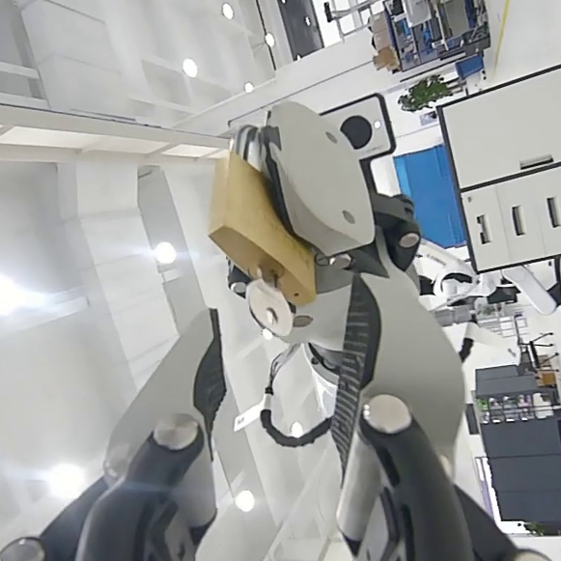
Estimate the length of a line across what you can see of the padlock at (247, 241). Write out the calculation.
Actual span ≈ 2.1 cm
Edges: (226, 255), (281, 220)
Apparent span = √((281 - 226)² + (255 - 220)²) = 65 px
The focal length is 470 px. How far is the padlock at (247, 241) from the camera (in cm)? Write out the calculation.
Distance from the camera = focal length × actual span / apparent span = 470 × 2.1 / 65 = 15.2 cm
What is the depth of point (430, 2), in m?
4.946
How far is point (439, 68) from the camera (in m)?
5.265
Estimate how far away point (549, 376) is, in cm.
413.0
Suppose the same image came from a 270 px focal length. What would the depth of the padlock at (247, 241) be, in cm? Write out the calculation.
Distance from the camera = focal length × actual span / apparent span = 270 × 2.1 / 65 = 8.7 cm
